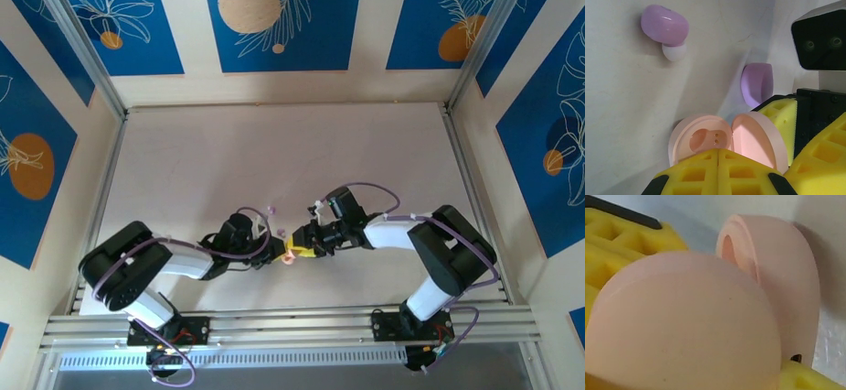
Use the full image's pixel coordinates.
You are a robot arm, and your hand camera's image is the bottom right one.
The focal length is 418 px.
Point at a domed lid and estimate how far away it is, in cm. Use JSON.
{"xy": [682, 354], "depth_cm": 7.7}
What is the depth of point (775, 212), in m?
0.119
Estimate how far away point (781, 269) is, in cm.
9.4
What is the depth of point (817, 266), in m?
0.111
